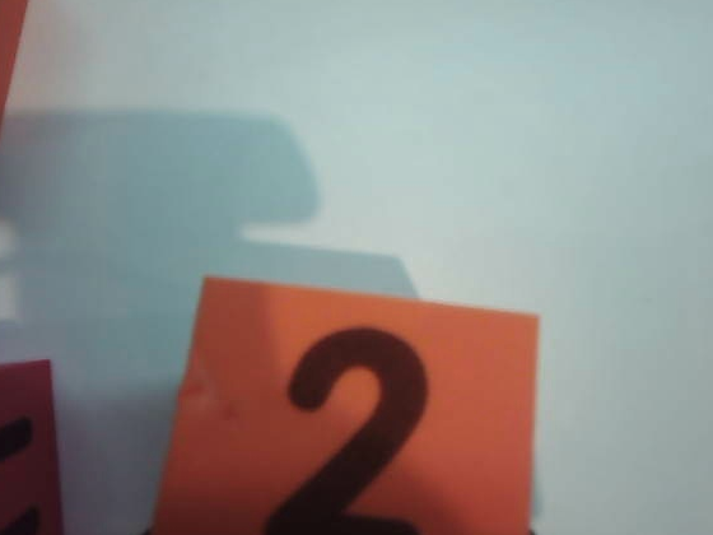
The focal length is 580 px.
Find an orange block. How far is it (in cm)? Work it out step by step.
Location: (354, 429)
Edge pixels: (173, 430), (531, 445)
Size in the image = sqrt((531 - 173)^2 + (445 - 430)^2) = 358 px
Real size ≈ 4.6 cm
Distance = focal length * real size / size in the image = 580 * 4.6 / 358 = 7.5 cm
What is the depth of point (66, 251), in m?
0.144
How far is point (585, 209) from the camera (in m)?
0.168
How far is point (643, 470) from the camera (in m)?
0.167
